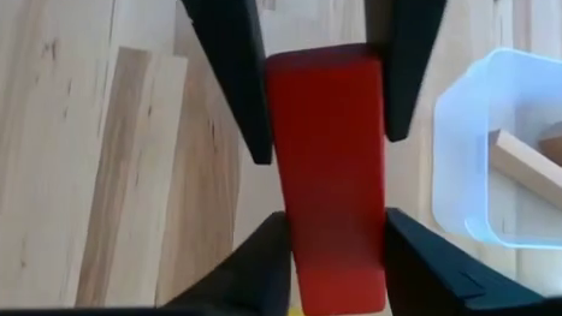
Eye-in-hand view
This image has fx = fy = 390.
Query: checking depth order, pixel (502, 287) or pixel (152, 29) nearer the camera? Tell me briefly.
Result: Going with pixel (502, 287).
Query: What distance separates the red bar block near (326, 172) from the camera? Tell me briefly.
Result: Approximately 9.1cm.
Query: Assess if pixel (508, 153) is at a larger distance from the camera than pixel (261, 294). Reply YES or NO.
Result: YES
